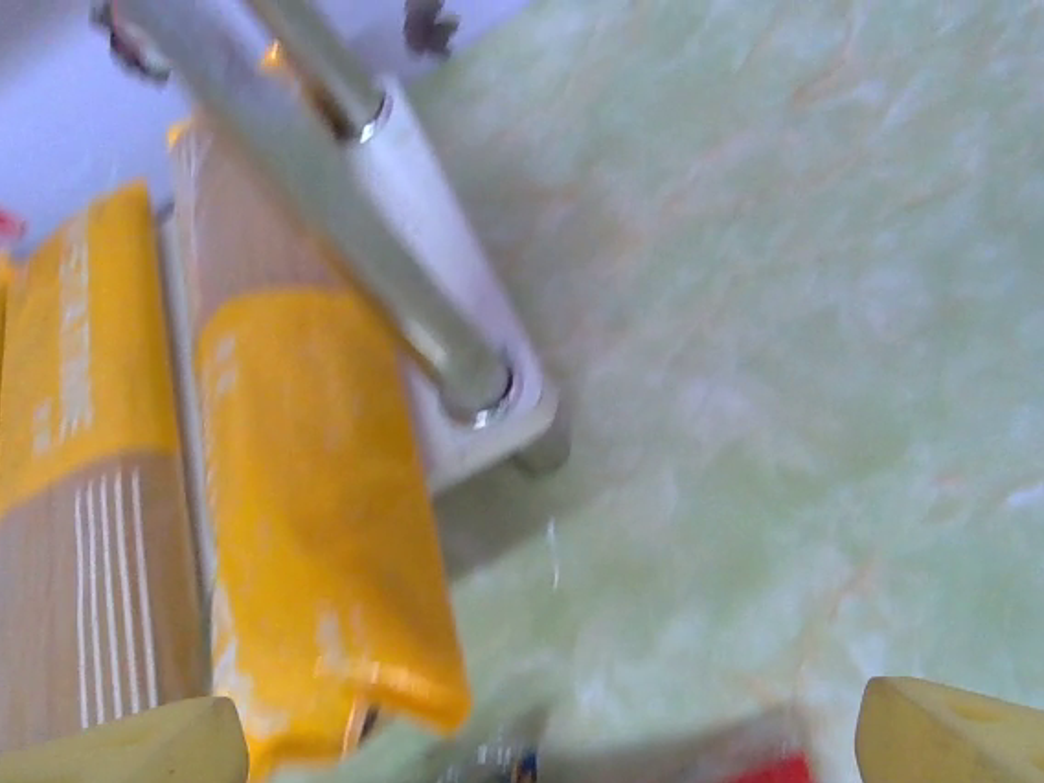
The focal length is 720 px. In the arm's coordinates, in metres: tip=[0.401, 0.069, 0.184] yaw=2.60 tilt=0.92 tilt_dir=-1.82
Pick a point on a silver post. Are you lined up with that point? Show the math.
Silver post: pixel (269, 120)
Where the gripper would land if lowered vertically: (730, 748)
Offset right in the picture ~ -0.049 m
Offset up in the picture ~ 0.112 m
Picture right, in the arm's axes = (cos(yaw), sin(yaw)) = (cos(2.60), sin(2.60)) = (-0.857, 0.516)
Picture up, in the arm's axes = (-sin(yaw), cos(yaw)) = (-0.516, -0.857)
Move = offset right * picture right + offset up * picture up = -0.049 * (-0.857, 0.516) + 0.112 * (-0.516, -0.857) = (-0.016, -0.121) m
Goal = tip + move = (0.401, 0.069) + (-0.016, -0.121) = (0.385, -0.052) m
Distance to move = sqrt((-0.016)**2 + (-0.121)**2) = 0.122 m
Lined up (within 0.02 m)? 0.122 >= 0.02, so no
